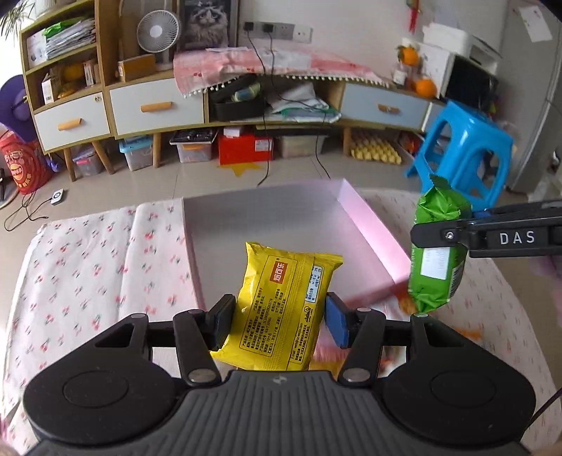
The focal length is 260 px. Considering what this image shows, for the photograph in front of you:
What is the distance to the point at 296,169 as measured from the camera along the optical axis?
3.504 feet

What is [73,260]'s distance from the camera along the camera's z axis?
279mm

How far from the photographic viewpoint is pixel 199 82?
76.9 centimetres

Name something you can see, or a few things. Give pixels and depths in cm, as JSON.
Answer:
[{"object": "yellow pack", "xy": [281, 309], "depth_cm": 13.6}, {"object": "pink box", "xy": [372, 231], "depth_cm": 35.4}, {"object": "tabletop", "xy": [88, 273], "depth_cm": 27.0}]

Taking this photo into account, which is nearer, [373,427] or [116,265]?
[373,427]

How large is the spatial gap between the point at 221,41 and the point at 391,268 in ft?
3.628

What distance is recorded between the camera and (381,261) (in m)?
0.335

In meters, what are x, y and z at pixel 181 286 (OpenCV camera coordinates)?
(-0.110, 0.055, 0.278)

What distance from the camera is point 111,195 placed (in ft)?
2.866

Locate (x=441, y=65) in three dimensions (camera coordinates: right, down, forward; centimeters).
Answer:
(76.1, -81.1, 84.0)

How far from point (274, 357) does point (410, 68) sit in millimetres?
1316

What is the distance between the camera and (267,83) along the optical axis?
3.108 ft

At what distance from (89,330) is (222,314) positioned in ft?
0.730

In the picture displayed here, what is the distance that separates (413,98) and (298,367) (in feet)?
4.112

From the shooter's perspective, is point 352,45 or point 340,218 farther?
point 352,45

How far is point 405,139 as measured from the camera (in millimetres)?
1332

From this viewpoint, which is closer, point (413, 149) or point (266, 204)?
point (266, 204)

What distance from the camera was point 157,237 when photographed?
324mm
